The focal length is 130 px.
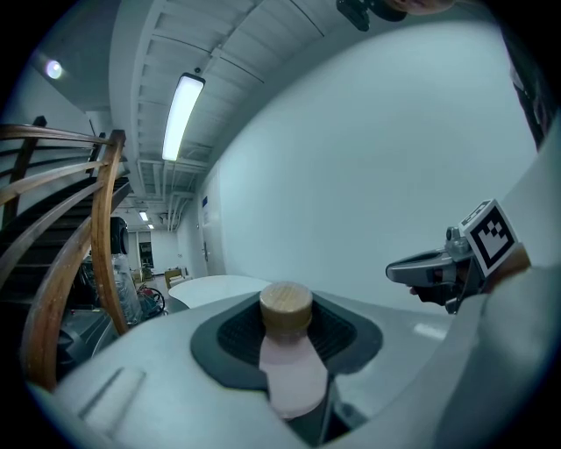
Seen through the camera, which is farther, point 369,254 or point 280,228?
point 280,228

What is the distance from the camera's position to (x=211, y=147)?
1.624 metres

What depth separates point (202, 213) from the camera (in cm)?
187.6

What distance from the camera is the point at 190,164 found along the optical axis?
5.235 ft

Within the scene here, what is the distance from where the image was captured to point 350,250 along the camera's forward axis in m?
0.540

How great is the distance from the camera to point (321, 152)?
597mm

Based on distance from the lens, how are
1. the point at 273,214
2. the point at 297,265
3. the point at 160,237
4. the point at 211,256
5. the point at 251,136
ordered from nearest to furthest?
the point at 297,265 < the point at 273,214 < the point at 251,136 < the point at 211,256 < the point at 160,237

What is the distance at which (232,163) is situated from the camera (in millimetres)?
1180

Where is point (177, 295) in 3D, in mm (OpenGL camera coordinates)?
(-688, -452, -669)

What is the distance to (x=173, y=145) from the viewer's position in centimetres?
104.1

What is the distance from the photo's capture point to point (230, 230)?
4.072 feet

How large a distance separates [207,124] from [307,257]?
1846 millimetres

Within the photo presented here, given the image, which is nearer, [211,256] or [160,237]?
[211,256]

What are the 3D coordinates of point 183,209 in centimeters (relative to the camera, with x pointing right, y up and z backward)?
(-258.8, 45.8, -295.9)

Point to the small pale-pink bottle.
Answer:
(291, 365)

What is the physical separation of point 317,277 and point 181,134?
1.689m

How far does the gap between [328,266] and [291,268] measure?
0.238 meters

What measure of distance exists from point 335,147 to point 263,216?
60.6 centimetres
